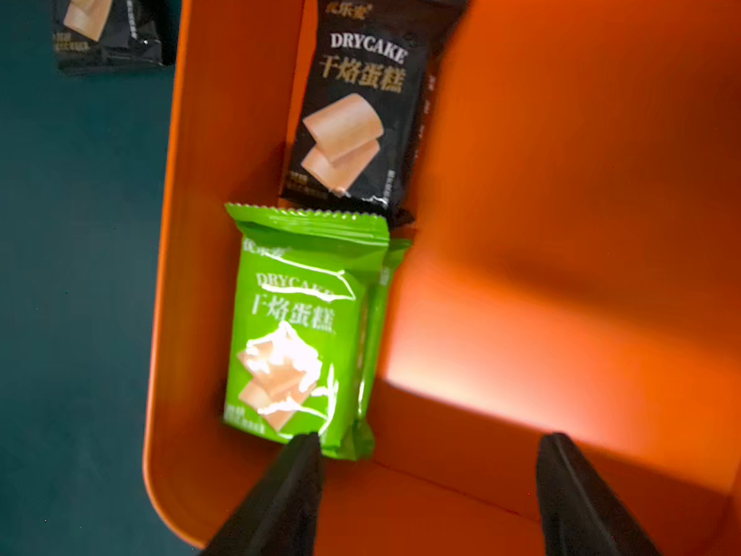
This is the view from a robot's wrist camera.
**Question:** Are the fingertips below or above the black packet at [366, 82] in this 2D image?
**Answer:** Below

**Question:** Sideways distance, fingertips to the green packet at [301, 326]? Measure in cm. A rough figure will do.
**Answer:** left by 4

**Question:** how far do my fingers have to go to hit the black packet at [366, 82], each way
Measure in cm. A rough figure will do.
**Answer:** left by 2, then up by 7, then forward by 9

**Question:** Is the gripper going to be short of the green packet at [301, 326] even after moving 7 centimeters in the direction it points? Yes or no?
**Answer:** No

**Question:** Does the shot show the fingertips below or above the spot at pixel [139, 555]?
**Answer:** Above

